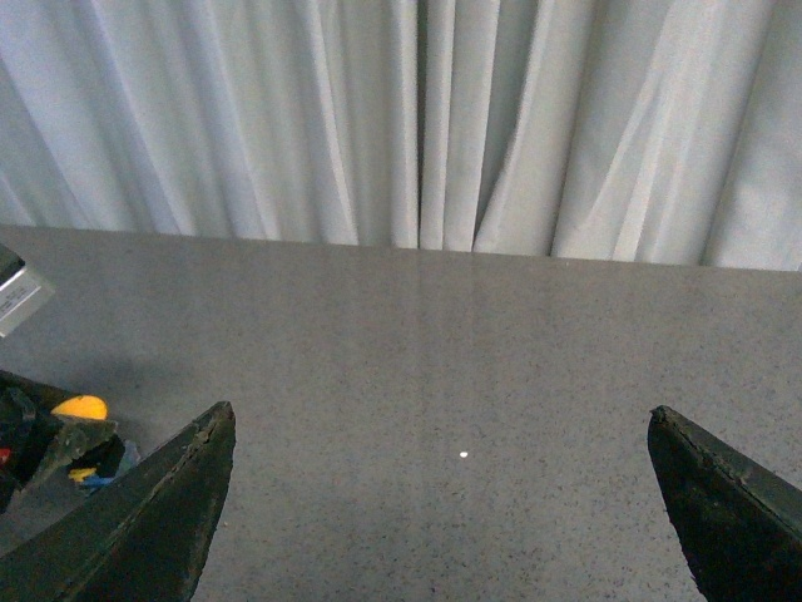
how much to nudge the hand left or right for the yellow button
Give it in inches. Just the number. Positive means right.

-9.0

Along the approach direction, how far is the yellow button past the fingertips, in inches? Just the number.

7.2

